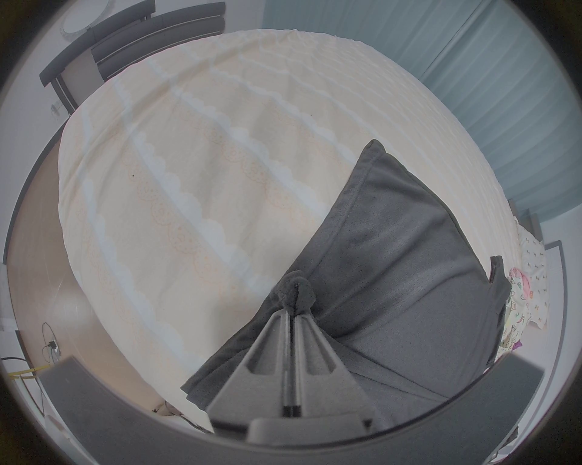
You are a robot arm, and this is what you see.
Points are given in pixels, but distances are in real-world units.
(1) Q: distance between point 267,100 and point 272,219?
Solution: 15.5 cm
(2) Q: distance between point 165,205 and point 326,102?
Solution: 23.3 cm
(3) Q: distance between point 388,140 and point 175,233?
Solution: 27.9 cm
(4) How far back from the lens is point 165,205?
Solution: 10.4 cm
(5) Determine whether point 326,102 is positioned at a distance of less than 7.3 cm from the camera.
Solution: no
